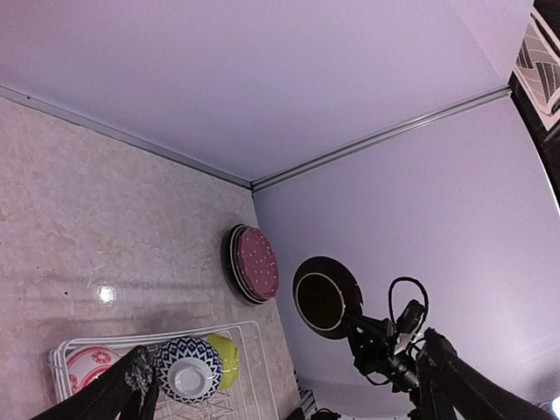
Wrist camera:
From the viewpoint of this shot, is the point at (514,31) under 30 centimetres away?
1. No
2. Yes
1.
Please report the distance between the lens and the point at (257,171).
1. 167 centimetres
2. 100 centimetres
2.
Is the point at (58,113) in excess of 30 centimetres from the lens?
1. No
2. Yes
2.
